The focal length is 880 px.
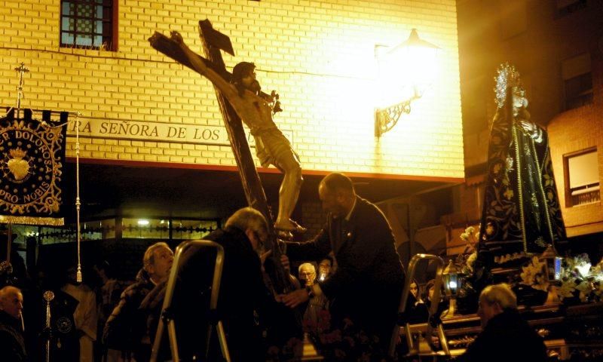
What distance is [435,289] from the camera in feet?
25.0

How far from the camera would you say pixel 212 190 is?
17.5 metres

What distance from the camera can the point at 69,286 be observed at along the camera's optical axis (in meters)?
14.2

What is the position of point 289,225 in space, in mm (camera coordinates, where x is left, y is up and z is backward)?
(122, -468, -9211)

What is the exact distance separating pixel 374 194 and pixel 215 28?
17.0 feet

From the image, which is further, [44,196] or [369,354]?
[44,196]

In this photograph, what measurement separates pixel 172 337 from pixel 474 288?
528 cm

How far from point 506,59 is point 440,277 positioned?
98.0 feet

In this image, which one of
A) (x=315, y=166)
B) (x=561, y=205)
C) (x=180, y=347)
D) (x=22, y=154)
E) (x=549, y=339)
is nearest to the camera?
(x=180, y=347)

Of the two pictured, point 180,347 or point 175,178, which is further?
point 175,178

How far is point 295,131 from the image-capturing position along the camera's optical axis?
16266 mm

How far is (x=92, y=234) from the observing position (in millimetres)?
19969

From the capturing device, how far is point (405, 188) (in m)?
18.1

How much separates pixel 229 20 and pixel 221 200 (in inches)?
165

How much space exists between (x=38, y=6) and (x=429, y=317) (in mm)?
10259

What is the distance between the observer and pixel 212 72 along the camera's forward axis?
30.7ft

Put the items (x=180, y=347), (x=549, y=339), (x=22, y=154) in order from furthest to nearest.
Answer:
1. (x=22, y=154)
2. (x=549, y=339)
3. (x=180, y=347)

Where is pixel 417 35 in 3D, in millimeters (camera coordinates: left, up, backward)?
(-2030, 2559, -15484)

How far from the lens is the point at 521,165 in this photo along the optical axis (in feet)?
35.4

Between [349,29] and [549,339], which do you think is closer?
[549,339]

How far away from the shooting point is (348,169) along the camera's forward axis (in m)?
16.6

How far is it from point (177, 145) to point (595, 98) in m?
20.6

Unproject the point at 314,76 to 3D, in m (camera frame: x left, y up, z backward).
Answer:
(-0.25, 1.96, -16.61)
